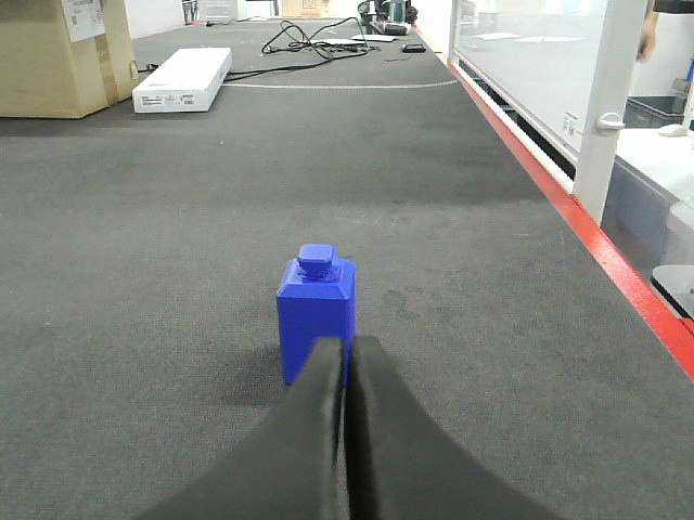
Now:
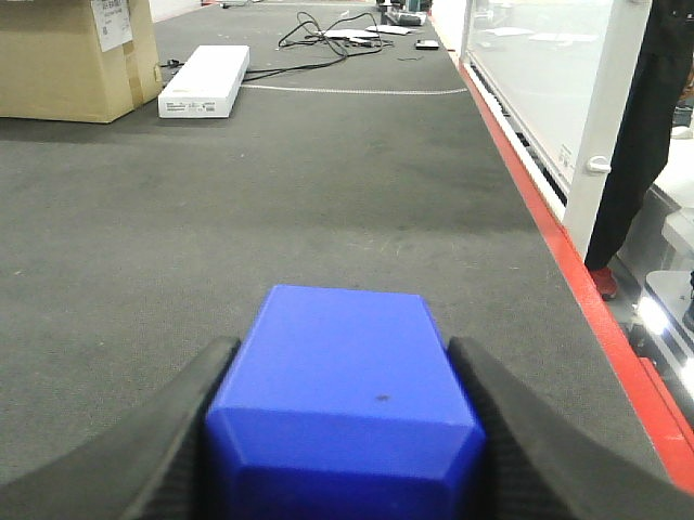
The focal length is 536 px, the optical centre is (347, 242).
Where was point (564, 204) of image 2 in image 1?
[572, 174]
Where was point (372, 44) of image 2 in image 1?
[358, 49]
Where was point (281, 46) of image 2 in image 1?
[265, 52]
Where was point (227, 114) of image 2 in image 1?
[206, 108]
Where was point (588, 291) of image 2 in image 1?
[610, 254]
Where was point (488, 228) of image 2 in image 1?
[491, 199]
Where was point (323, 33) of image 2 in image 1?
[308, 39]
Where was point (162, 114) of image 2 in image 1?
[137, 109]
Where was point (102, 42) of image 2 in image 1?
[71, 32]
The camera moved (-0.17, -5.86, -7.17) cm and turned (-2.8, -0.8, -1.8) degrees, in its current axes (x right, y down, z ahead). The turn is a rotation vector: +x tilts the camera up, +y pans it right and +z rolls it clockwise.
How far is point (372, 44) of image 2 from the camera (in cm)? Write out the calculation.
Match in image 1: (358, 49)
Lens distortion: small
Without the rotation = (358, 49) rotated by (2.8, 0.8, 1.8) degrees = (372, 19)
Shift in y = 19 - 44 = -25 px
Pixels from centre = 19 - 242 = -223 px
Depth = (focal length * move down - pixels from centre * move ahead) / shift = (536 * (-5.86) - (-223) * (-7.17)) / (-25) = (-3140.96 - 1598.91) / (-25) = -4739.87 / (-25) = 189.6 cm
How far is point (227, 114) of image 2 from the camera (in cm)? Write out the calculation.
Match in image 1: (206, 108)
Lens distortion: small
Without the rotation = (206, 108) rotated by (2.8, 0.8, 1.8) degrees = (217, 76)
Shift in y = 76 - 114 = -38 px
Pixels from centre = 76 - 242 = -166 px
Depth = (focal length * move down - pixels from centre * move ahead) / shift = (536 * (-5.86) - (-166) * (-7.17)) / (-38) = (-3140.96 - 1190.22) / (-38) = -4331.18 / (-38) = 114.0 cm
